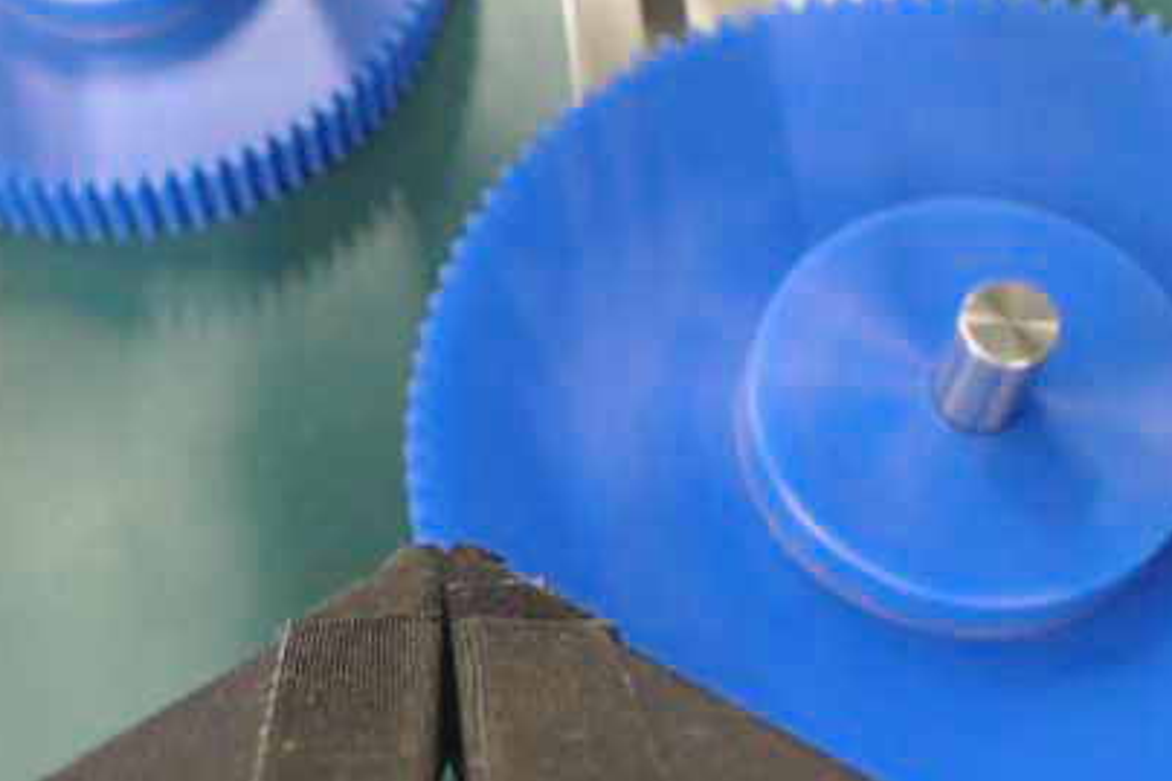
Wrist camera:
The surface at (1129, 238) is 0.054 meters above the table.
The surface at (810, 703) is 0.052 meters above the table.
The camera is 0.279 meters above the table.
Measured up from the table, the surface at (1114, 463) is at 0.062 meters.
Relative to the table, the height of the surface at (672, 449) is 0.054 meters.
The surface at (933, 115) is 0.055 meters above the table.
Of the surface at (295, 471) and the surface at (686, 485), the surface at (686, 485) is higher.
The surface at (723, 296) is 0.055 meters above the table.
